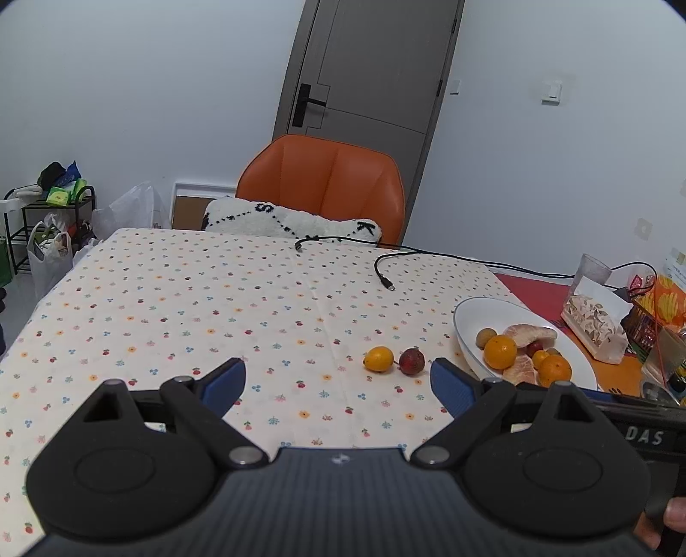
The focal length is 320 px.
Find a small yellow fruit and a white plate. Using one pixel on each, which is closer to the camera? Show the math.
Small yellow fruit: at (378, 359), depth ≈ 28.9 cm
White plate: at (471, 312), depth ≈ 38.1 cm
Compare the depths: 28.9 < 38.1
Answer: small yellow fruit
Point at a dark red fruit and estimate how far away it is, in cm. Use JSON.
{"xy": [411, 361], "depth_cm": 29.3}
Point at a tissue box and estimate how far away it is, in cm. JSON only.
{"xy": [597, 329], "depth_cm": 40.7}
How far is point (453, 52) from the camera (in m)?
1.426
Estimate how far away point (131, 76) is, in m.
1.121
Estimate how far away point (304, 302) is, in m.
0.375
